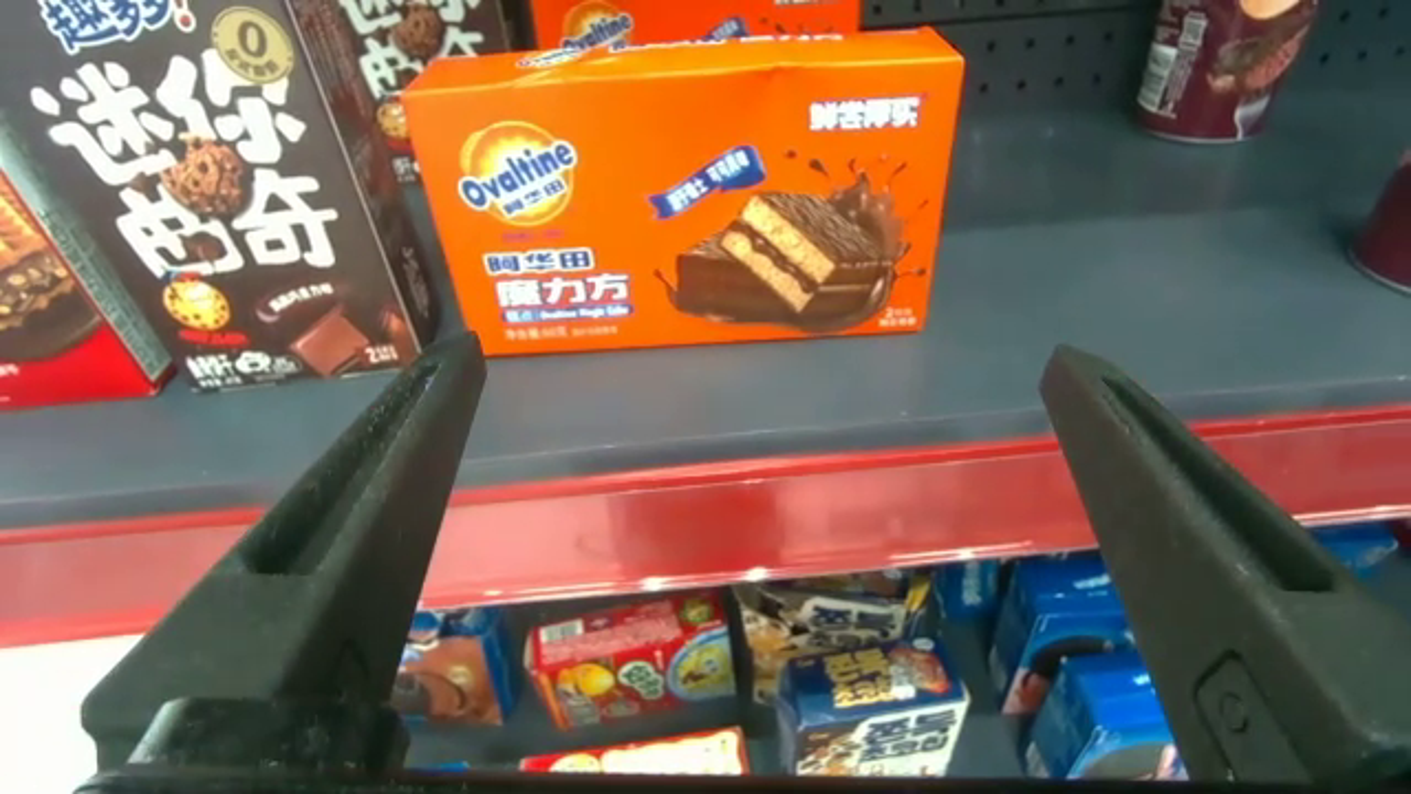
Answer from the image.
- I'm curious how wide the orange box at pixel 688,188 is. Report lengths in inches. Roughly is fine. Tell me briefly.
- The true width of the orange box at pixel 688,188 is 4 in.
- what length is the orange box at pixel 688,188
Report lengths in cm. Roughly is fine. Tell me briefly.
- The overall length of the orange box at pixel 688,188 works out to 17 cm.
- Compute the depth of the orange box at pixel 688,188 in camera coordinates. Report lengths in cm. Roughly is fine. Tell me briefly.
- The estimated depth of the orange box at pixel 688,188 from the camera is 24 cm.
